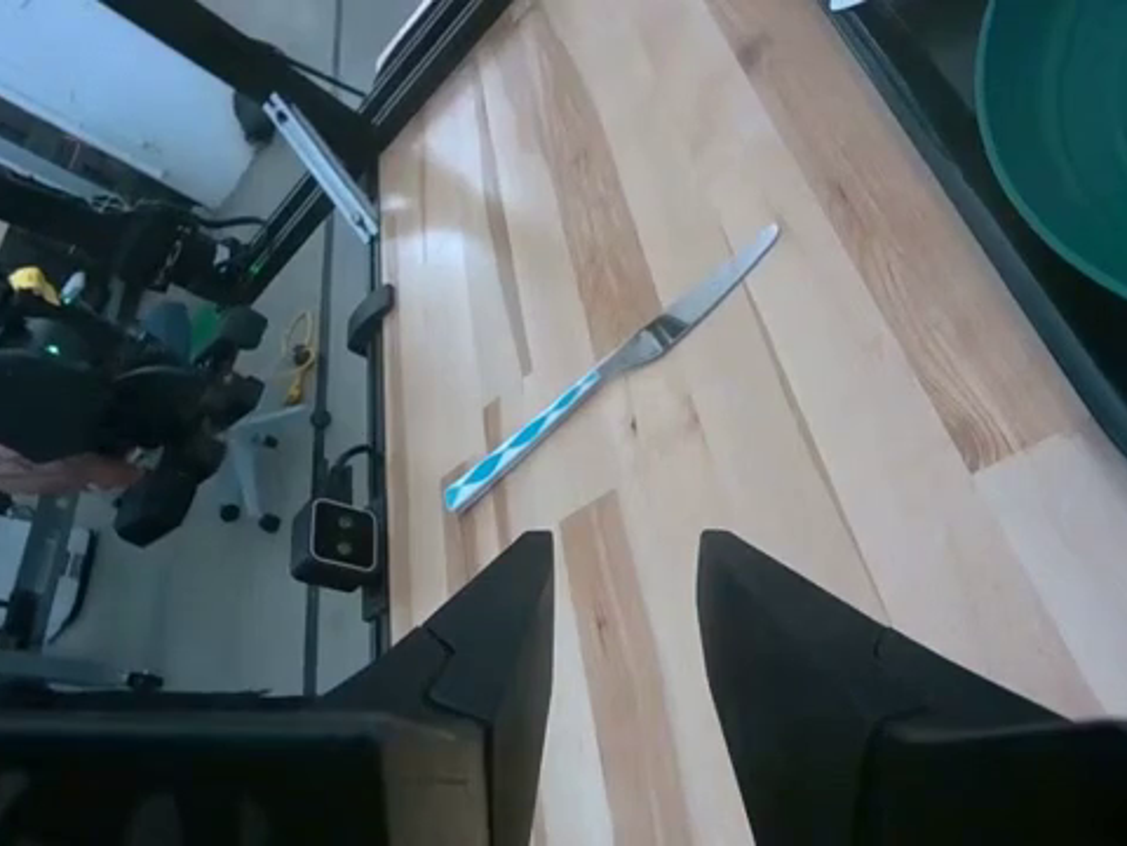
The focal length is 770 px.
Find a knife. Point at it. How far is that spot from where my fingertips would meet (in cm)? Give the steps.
Where the fingertips would meet: pixel (626, 557), depth ~ 10.9 cm
Knife: pixel (693, 306), depth ~ 36.6 cm
Ahead = object depth - fingertip depth = 36.6 - 10.9 = 25.7 cm
Right of the fingertips ~ 5.7 cm
Down from the fingertips ~ -7.6 cm
Total distance = sqrt(ahead**2 + right**2 + down**2) = sqrt(25.7**2 + 5.7**2 + (-7.6)**2) = 27.4 cm
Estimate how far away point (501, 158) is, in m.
0.558
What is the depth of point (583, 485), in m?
0.378
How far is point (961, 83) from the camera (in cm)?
29.8
